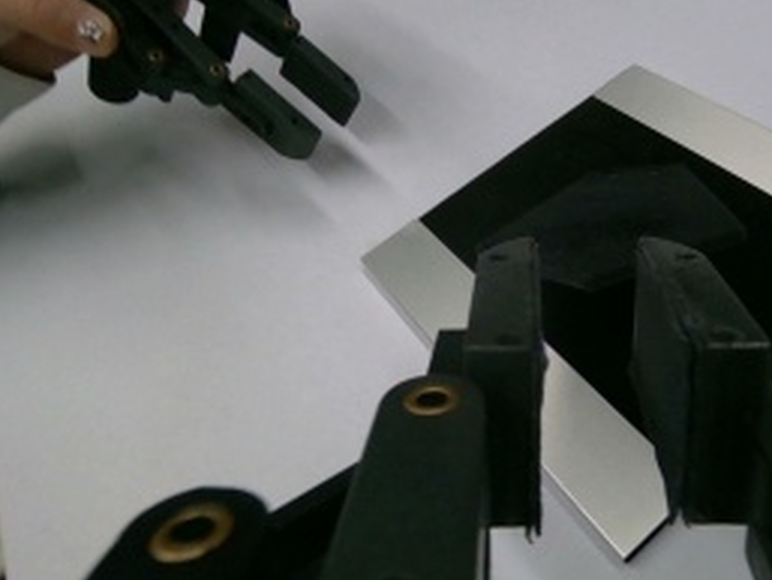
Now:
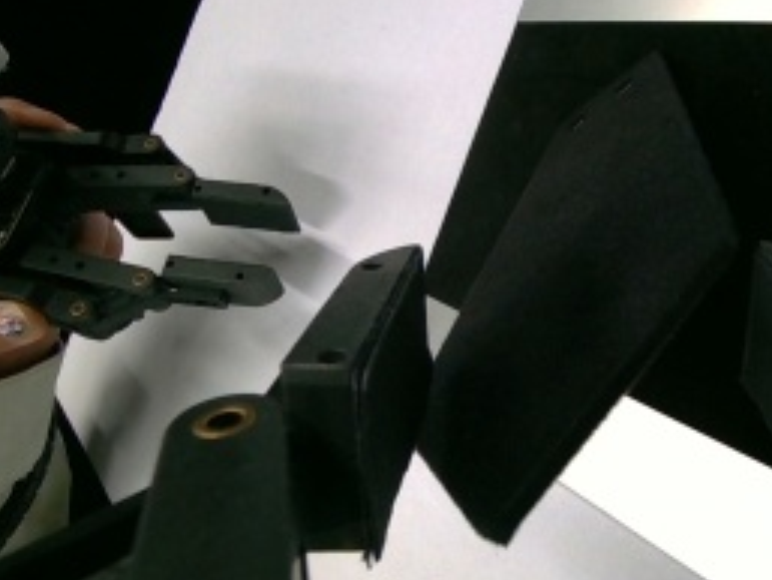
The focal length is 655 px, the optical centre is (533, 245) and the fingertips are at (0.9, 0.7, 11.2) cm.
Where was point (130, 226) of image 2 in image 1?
[204, 29]
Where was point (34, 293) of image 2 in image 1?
[126, 21]
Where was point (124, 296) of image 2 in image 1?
[190, 72]
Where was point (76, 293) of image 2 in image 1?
[156, 44]
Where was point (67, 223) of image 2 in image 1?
out of view
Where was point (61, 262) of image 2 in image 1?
[161, 15]
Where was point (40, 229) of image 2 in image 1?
out of view
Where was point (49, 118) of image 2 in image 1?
out of view
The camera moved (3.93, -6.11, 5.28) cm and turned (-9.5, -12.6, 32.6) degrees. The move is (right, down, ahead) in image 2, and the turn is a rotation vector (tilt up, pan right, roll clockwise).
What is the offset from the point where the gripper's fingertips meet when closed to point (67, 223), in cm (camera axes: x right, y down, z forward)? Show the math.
Match in image 1: out of view, so can't triangulate
Depth ≈ 25.1 cm
Right of the camera = (x - centre x) * depth / focal length = (67 - 533) * 25.1 / 655 = -17.9 cm
Down from the camera = (y - centre y) * depth / focal length = (223 - 245) * 25.1 / 655 = -0.8 cm
From the fingertips = (right, down, depth) - fingertips = (-17.9, -0.8, 25.1) - (0.9, 0.7, 11.2) = (-18.8, -1.5, 13.9) cm
Between the fingers? no
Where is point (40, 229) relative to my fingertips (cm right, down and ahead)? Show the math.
Match in image 1: out of view, so can't triangulate
Depth ≈ 23.9 cm
Right of the camera ≈ -18.2 cm
Down from the camera ≈ -0.6 cm
From the fingertips = (right, down, depth) - fingertips = (-18.2, -0.6, 23.9) - (0.9, 0.7, 11.2) = (-19.1, -1.3, 12.7) cm
Between the fingers? no
